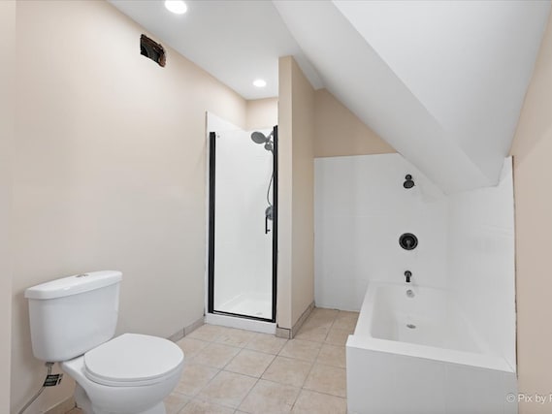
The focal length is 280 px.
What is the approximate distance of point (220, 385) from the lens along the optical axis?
6.01 feet

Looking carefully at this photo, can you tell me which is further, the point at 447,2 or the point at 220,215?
the point at 220,215

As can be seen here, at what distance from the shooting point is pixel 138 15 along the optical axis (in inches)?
79.9

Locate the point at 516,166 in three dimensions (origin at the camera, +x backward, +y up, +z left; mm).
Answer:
(-1156, 174, -1029)

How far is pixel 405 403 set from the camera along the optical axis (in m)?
1.35

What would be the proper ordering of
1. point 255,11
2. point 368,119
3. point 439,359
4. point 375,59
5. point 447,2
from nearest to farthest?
point 447,2, point 375,59, point 439,359, point 255,11, point 368,119

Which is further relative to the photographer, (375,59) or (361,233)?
(361,233)

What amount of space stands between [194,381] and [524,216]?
2057mm

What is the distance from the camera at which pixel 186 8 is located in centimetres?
195

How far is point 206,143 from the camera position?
2.80m

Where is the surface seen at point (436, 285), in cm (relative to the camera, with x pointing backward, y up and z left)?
(-267, -77, -156)

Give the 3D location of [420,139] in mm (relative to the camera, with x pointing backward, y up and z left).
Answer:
(-1616, 400, -853)

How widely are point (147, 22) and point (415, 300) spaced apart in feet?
10.4

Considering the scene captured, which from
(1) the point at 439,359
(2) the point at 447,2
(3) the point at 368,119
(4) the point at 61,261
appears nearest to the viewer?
(2) the point at 447,2

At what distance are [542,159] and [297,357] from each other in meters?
1.95

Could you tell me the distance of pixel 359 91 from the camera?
181 centimetres

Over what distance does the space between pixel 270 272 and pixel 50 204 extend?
6.29 feet

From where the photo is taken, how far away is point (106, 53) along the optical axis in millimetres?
1866

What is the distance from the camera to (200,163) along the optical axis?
2.73 m

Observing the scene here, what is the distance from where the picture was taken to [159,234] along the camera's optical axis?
228 centimetres

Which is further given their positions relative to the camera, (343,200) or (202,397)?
(343,200)

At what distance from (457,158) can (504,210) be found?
13.5 inches

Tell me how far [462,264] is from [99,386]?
2.36 meters
